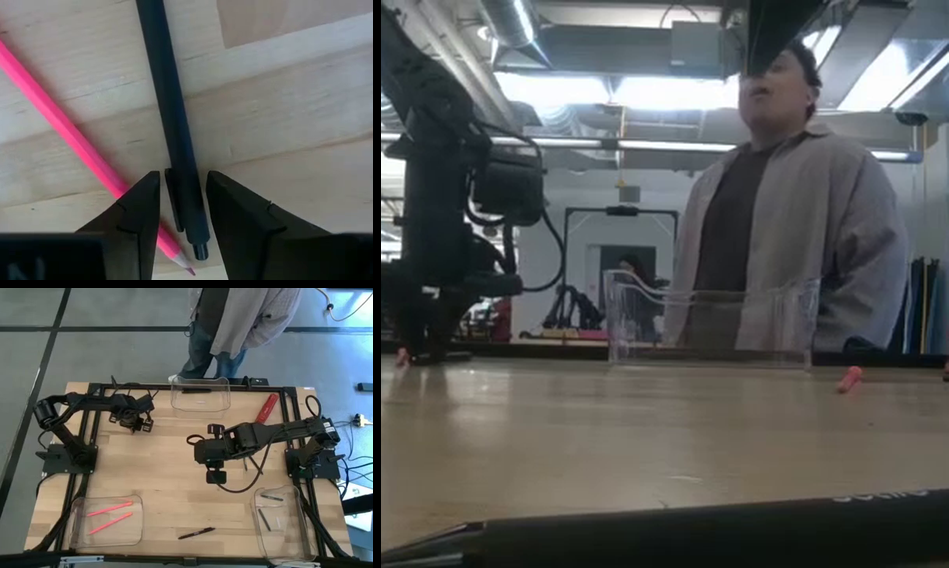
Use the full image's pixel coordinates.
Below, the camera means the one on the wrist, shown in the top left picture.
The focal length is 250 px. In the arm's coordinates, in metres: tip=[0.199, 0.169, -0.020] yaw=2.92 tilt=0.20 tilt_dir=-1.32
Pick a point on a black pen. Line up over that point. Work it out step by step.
Black pen: pixel (170, 117)
Where the gripper would land: (184, 186)
Gap right in the picture: about -0.005 m
Gap up in the picture: about 0.031 m
Picture right, in the arm's axes = (cos(yaw), sin(yaw)) = (cos(2.92), sin(2.92)) = (-0.976, 0.220)
Picture up, in the arm's axes = (-sin(yaw), cos(yaw)) = (-0.220, -0.976)
Move = gap right * picture right + gap up * picture up = -0.005 * (-0.976, 0.220) + 0.031 * (-0.220, -0.976) = (-0.002, -0.031) m
New position = tip + move = (0.199, 0.169) + (-0.002, -0.031) = (0.197, 0.138) m
Length of the move = sqrt((-0.002)^2 + (-0.031)^2) = 0.031 m
Lined up before the move (within 0.02 m)? 0.031 >= 0.02, so no
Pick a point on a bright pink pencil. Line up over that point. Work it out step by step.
Bright pink pencil: pixel (57, 124)
Where the gripper would land: (184, 186)
Gap right in the picture: about -0.049 m
Gap up in the picture: about 0.028 m
Picture right, in the arm's axes = (cos(yaw), sin(yaw)) = (cos(2.92), sin(2.92)) = (-0.976, 0.220)
Picture up, in the arm's axes = (-sin(yaw), cos(yaw)) = (-0.220, -0.976)
Move = gap right * picture right + gap up * picture up = -0.049 * (-0.976, 0.220) + 0.028 * (-0.220, -0.976) = (0.042, -0.038) m
New position = tip + move = (0.199, 0.169) + (0.042, -0.038) = (0.241, 0.131) m
Length of the move = sqrt(0.042^2 + (-0.038)^2) = 0.057 m
Lined up before the move (within 0.02 m)? 0.057 >= 0.02, so no
